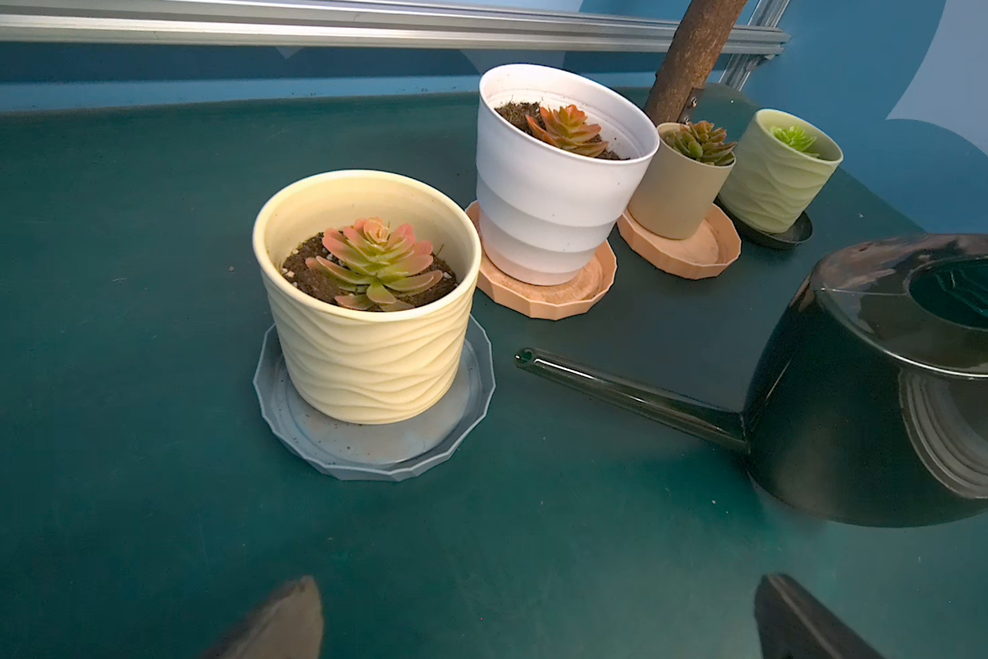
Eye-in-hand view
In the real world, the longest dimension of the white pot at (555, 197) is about 0.154 m.
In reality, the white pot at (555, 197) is 0.108 m wide.
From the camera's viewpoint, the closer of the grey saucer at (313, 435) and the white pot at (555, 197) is the grey saucer.
